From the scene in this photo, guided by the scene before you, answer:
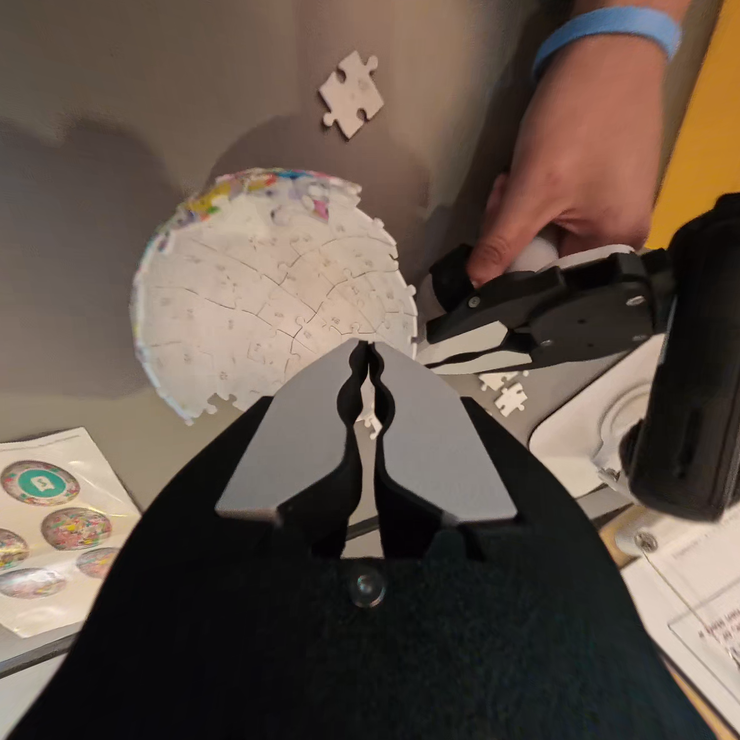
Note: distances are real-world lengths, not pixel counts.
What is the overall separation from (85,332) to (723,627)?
0.437m

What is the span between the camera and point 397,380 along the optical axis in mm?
101

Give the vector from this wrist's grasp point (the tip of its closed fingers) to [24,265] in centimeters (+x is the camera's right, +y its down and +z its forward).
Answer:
(-18.9, -4.7, 2.7)

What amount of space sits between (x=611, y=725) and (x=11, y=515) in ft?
1.189

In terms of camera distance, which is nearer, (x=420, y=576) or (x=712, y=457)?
(x=420, y=576)

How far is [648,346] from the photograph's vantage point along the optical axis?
0.311 m

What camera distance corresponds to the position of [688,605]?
203 millimetres

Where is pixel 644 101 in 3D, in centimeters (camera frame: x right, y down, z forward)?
(11.9, -11.6, 13.4)

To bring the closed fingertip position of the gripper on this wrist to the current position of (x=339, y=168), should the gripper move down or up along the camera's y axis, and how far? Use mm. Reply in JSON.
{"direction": "up", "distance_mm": 110}

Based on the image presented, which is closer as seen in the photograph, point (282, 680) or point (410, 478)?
point (282, 680)

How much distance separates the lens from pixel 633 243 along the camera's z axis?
153 mm

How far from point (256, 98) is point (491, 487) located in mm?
211

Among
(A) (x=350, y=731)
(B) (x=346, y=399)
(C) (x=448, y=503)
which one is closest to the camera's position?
(A) (x=350, y=731)

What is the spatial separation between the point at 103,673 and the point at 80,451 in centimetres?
25.1

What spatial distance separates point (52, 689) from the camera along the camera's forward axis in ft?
0.137

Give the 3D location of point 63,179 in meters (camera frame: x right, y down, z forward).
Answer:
(-0.156, -0.097, 0.158)

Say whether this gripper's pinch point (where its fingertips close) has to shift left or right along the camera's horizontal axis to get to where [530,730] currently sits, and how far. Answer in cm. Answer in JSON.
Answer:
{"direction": "right", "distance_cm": 1.9}

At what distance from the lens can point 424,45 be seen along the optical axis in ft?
0.554

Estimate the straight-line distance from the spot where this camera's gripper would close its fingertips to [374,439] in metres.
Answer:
0.159

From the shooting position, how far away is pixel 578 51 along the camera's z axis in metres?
0.138

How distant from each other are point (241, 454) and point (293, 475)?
15 mm

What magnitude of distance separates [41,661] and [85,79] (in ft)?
1.629

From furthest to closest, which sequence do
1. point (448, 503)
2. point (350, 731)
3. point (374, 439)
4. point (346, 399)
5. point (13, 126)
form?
point (374, 439) > point (13, 126) > point (346, 399) > point (448, 503) > point (350, 731)

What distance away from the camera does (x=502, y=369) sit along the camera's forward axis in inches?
8.26

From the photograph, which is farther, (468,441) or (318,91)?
(318,91)

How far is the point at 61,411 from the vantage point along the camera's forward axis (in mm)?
208

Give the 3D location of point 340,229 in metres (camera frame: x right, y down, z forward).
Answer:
(-0.015, -0.070, 0.155)
